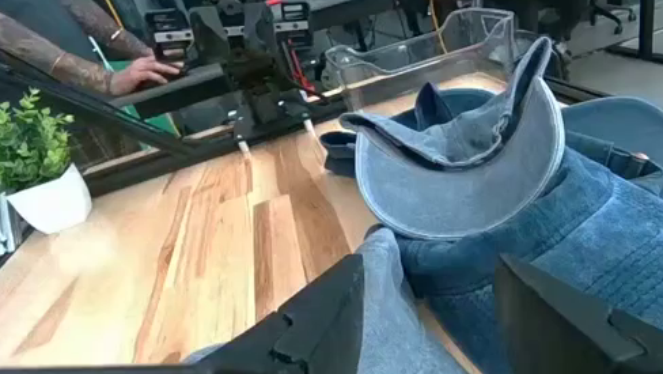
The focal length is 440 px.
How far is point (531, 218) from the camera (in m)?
0.259
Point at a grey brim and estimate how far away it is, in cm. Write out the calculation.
Location: (432, 203)
Edges: (363, 196), (563, 138)
Size in the image = √((563 - 363)² + (196 - 138)²) = 208 px
Actual size ≈ 14.6 cm
Depth = focal length × actual size / size in the image = 440 × 14.6 / 208 = 30.9 cm
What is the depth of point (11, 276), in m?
0.511
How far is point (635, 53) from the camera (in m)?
3.395
